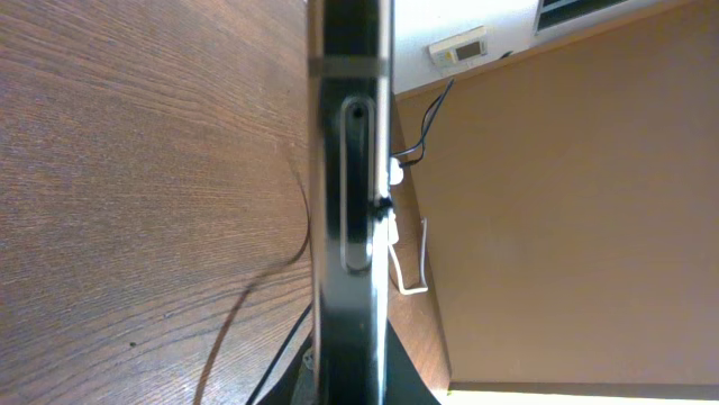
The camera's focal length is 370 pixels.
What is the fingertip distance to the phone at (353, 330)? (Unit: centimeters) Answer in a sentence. The phone at (353, 330) sits 3.9cm from the gripper's fingertips.
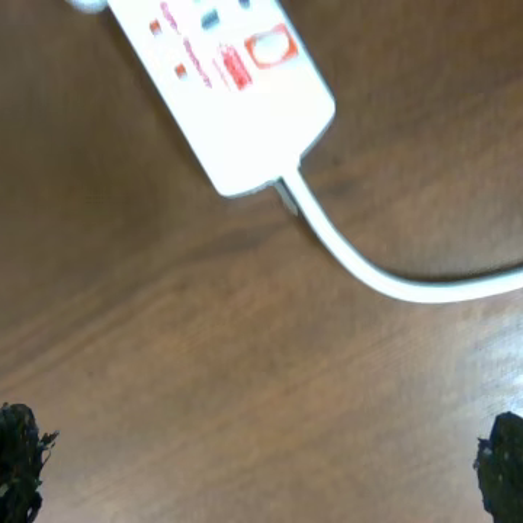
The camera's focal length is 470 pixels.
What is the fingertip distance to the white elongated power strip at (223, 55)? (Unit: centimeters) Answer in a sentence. The white elongated power strip at (223, 55) sits 16.8cm from the gripper's fingertips.
